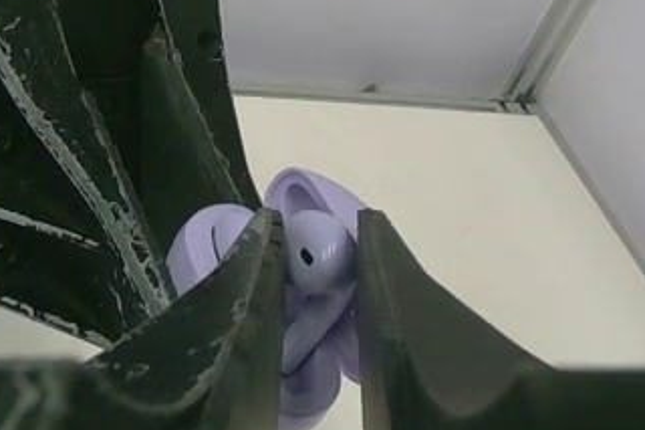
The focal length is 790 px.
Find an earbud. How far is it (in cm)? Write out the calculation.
Position in the image: (319, 245)
Edge pixels: (318, 211), (324, 292)
Size in the image = √((324 − 318)² + (292 − 211)²) = 81 px
Actual size ≈ 1.5 cm
Distance = focal length × actual size ÷ size in the image = 790 × 1.5 ÷ 81 = 14.6 cm
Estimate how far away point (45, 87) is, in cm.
17.5
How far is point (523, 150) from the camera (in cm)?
83.2
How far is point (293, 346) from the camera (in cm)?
15.0
